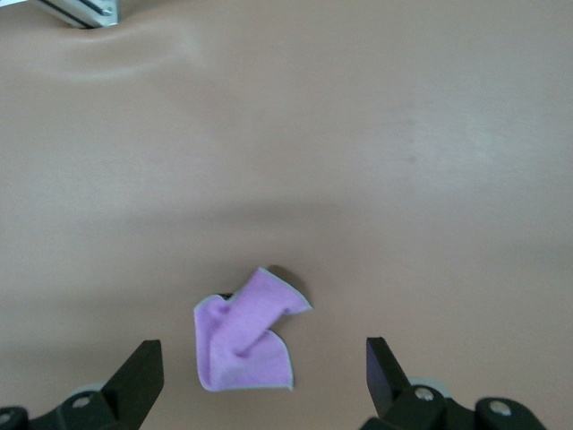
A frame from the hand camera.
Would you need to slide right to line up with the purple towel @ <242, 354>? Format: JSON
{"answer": false}

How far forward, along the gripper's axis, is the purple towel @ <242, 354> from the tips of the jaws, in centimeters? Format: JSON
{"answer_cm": 29.9}

